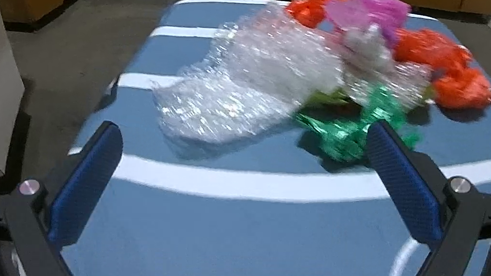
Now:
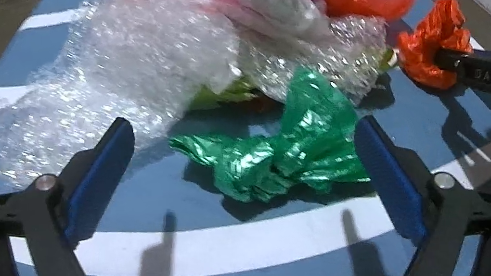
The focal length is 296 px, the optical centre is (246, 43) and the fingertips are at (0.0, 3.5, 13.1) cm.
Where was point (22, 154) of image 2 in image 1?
[188, 119]
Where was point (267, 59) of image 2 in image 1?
[356, 80]
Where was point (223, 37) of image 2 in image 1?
[336, 62]
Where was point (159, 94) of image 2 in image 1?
[289, 91]
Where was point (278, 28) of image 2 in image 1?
[364, 62]
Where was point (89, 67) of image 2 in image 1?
[235, 69]
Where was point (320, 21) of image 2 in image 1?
[390, 62]
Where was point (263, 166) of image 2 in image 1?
[351, 137]
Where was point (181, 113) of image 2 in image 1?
[302, 104]
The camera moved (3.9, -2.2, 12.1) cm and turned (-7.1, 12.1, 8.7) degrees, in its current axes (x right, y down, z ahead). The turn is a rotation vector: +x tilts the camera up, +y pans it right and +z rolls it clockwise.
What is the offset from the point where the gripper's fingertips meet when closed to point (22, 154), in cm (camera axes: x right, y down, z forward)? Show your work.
Match in image 1: (188, 119)
Lens distortion: too large to triangulate
Depth by eye: about 14.3 cm
Right of the camera: about -14.7 cm
Down from the camera: about 7.3 cm
From the fingertips = (right, down, depth) - fingertips = (-14.7, 7.3, 14.3) - (0.0, 3.5, 13.1) = (-14.7, 3.8, 1.2) cm
Between the fingers? no
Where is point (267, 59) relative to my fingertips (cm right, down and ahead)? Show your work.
Match in image 1: (356, 80)
Lens distortion: small
With the camera's turn undone = (356, 80) rotated by (7.1, -12.1, -8.7) degrees = (290, 31)
Disparity in y = 31 - 59 = -28 px
Pixels from centre = 31 - 43 = -12 px
Depth = (focal length * move down - pixels from centre * move ahead) / disparity = (296 * (-2.2) - (-12) * 12.1) / (-28) = (-651.2 - (-145.2)) / (-28) = -506 / (-28) = 18.1 cm
Right of the camera = (x - centre x) * depth / focal length = (267 - 246) * 18.1 / 296 = 1.3 cm
Down from the camera = (y - centre y) * depth / focal length = (59 - 43) * 18.1 / 296 = 1.0 cm
From the fingertips = (right, down, depth) - fingertips = (1.3, 1.0, 18.1) - (0.0, 3.5, 13.1) = (1.3, -2.5, 5.0) cm
Between the fingers? no
